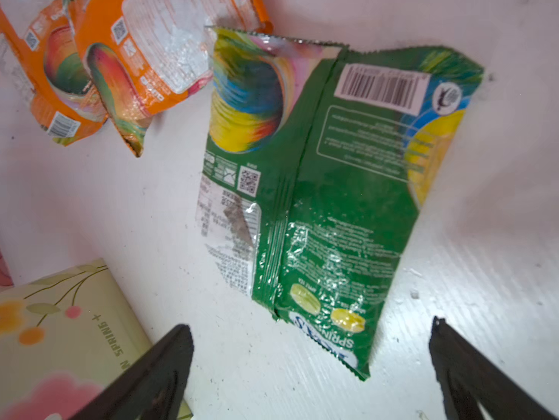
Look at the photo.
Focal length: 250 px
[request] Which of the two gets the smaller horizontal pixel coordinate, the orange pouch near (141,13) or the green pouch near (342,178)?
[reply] the orange pouch
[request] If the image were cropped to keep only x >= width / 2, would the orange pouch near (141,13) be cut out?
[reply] yes
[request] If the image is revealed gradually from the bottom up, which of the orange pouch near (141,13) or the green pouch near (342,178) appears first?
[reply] the green pouch
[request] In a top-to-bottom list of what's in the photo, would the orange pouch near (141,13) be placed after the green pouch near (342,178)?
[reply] no
